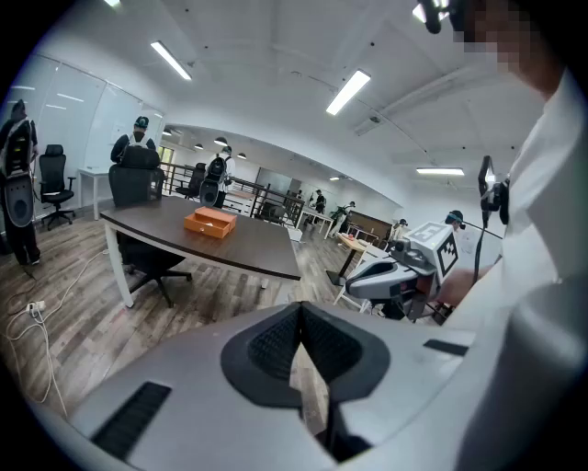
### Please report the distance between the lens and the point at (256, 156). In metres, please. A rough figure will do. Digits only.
4.8

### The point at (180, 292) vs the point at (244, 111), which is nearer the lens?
point at (180, 292)

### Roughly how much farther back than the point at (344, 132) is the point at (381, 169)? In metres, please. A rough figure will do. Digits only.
0.5

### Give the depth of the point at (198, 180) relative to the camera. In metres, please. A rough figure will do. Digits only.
3.0

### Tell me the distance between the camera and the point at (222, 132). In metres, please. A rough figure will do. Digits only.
3.0

